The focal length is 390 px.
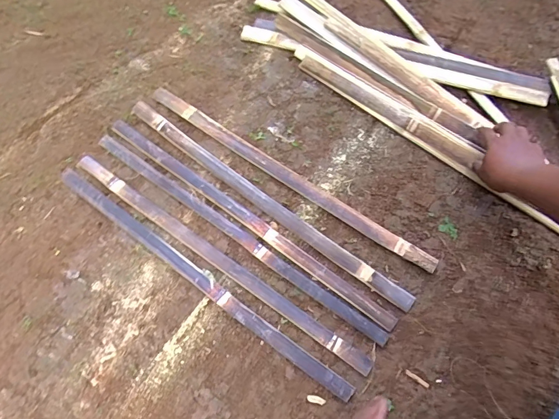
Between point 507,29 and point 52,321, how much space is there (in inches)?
43.02

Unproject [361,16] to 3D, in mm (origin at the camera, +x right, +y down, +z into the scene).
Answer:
(194, -457, 915)

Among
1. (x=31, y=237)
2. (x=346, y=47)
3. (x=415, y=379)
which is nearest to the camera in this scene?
(x=415, y=379)

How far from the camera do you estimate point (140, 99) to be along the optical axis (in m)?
0.813

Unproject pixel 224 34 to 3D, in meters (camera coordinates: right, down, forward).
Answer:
(-0.129, -0.409, 0.904)

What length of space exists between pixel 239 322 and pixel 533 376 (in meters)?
0.484

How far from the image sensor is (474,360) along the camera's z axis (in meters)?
0.633

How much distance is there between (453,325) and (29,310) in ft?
2.380

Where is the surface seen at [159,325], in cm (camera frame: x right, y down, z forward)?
(-20.5, 19.8, 65.9)

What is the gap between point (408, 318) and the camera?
25.94 inches

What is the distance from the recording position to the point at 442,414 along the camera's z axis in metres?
0.604

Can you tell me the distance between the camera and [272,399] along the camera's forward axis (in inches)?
24.06

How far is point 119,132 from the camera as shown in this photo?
30.78 inches

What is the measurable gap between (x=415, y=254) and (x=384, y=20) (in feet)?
1.861

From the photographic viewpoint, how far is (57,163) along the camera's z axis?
76.6 centimetres

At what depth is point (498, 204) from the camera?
71.5cm

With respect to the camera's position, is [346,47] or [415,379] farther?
[346,47]

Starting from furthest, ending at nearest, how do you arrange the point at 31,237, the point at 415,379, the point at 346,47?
the point at 346,47 > the point at 31,237 > the point at 415,379

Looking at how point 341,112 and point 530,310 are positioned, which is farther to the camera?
point 341,112

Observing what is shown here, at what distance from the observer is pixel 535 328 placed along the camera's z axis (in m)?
0.648

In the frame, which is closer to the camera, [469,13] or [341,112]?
[341,112]

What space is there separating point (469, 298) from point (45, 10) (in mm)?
1126

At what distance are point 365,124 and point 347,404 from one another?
1.688ft
